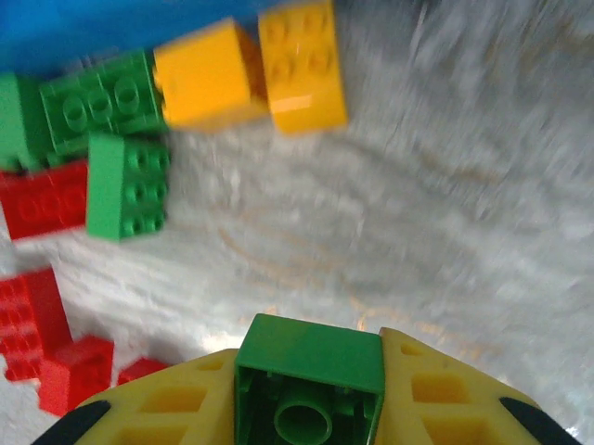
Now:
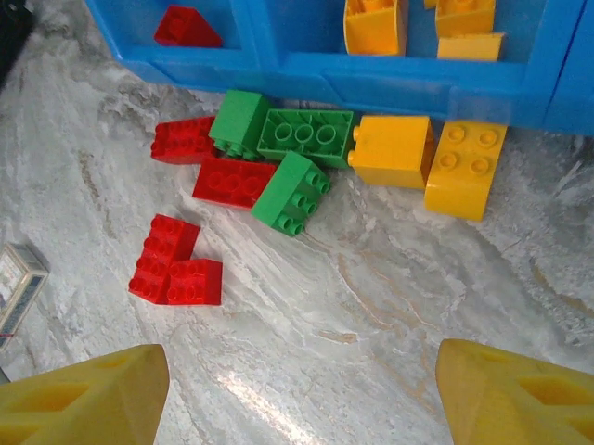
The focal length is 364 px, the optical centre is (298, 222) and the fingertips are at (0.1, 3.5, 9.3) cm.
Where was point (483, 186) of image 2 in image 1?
[332, 84]
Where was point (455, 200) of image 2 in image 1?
[310, 113]
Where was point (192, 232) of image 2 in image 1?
[45, 278]
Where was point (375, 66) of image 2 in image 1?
out of view
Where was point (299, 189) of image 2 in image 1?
[128, 178]
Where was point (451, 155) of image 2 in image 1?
[281, 61]
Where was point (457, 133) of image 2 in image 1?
[276, 29]
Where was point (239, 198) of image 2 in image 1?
[71, 218]
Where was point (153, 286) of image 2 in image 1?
[34, 362]
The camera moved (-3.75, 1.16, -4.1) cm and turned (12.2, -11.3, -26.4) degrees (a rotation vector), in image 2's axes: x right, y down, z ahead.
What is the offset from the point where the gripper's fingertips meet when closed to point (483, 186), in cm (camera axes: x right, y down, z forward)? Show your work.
In image 1: (332, 84)
Lens distortion: small
Corrected for the turn = (332, 84) rotated by (-12.2, 11.3, 26.4) degrees = (442, 205)
Shift in x = 442 - 483 = -41 px
Pixels from centre = 442 - 298 = 144 px
Depth = (focal length * move right - pixels from centre * move ahead) / shift = (364 * (-3.75) - 144 * (-4.1)) / (-41) = (-1365 - (-590.4)) / (-41) = -774.6 / (-41) = 18.9 cm
Right of the camera = (x - centre x) * depth / focal length = (483 - 298) * 18.9 / 364 = 9.6 cm
Down from the camera = (y - centre y) * depth / focal length = (186 - 222) * 18.9 / 364 = -1.9 cm
From the fingertips = (right, down, depth) - fingertips = (9.6, -1.9, 18.9) - (0.1, 3.5, 9.3) = (9.5, -5.4, 9.6) cm
Between the fingers? no
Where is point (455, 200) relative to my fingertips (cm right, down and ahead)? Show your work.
In image 1: (310, 113)
Lens distortion: small
Corrected for the turn = (310, 113) rotated by (-12.2, 11.3, 26.4) degrees = (410, 222)
Shift in x = 410 - 455 = -45 px
Pixels from centre = 410 - 298 = 112 px
Depth = (focal length * move right - pixels from centre * move ahead) / shift = (364 * (-3.75) - 112 * (-4.1)) / (-45) = (-1365 - (-459.2)) / (-45) = -905.8 / (-45) = 20.1 cm
Right of the camera = (x - centre x) * depth / focal length = (455 - 298) * 20.1 / 364 = 8.7 cm
Down from the camera = (y - centre y) * depth / focal length = (200 - 222) * 20.1 / 364 = -1.2 cm
From the fingertips = (right, down, depth) - fingertips = (8.7, -1.2, 20.1) - (0.1, 3.5, 9.3) = (8.6, -4.7, 10.8) cm
Between the fingers? no
